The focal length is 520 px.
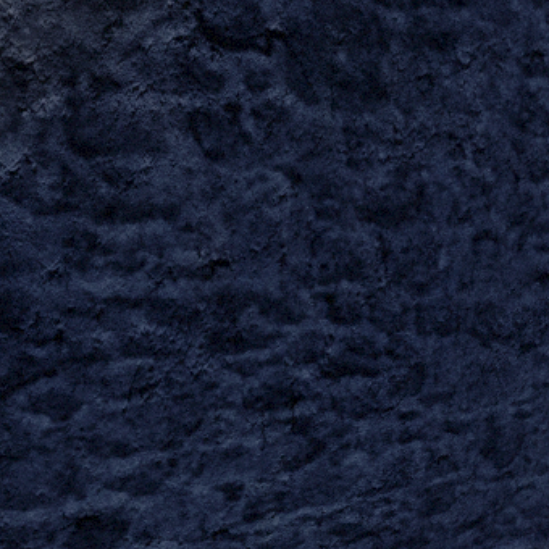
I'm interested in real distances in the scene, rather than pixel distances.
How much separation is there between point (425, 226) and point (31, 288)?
5.49 feet

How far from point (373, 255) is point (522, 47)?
3.56 feet

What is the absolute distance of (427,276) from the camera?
98.3 inches

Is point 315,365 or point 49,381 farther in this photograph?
point 315,365

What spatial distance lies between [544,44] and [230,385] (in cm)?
201

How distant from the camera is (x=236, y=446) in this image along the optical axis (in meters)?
2.06

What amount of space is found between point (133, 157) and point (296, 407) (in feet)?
3.97

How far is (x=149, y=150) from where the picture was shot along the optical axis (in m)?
1.70

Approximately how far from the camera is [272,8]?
6.17 ft

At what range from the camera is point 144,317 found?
5.78 ft

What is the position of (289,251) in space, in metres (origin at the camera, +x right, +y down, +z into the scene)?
(0.04, -0.08, 2.06)

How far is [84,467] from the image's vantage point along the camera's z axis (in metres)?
1.70

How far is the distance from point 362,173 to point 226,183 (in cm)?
60

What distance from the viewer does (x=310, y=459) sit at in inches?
90.3

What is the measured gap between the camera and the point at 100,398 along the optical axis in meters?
1.71

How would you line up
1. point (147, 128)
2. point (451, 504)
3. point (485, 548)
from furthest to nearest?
point (485, 548) → point (451, 504) → point (147, 128)

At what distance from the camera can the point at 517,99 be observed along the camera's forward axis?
2610 mm

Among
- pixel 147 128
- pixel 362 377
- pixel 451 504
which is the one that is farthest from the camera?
pixel 451 504

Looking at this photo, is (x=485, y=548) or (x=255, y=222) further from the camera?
(x=485, y=548)

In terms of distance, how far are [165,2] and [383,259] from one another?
4.19 feet

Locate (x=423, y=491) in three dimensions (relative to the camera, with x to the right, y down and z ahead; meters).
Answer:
(0.78, 1.17, 2.77)

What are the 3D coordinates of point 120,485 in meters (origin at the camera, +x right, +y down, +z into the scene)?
(-0.58, 0.79, 1.79)
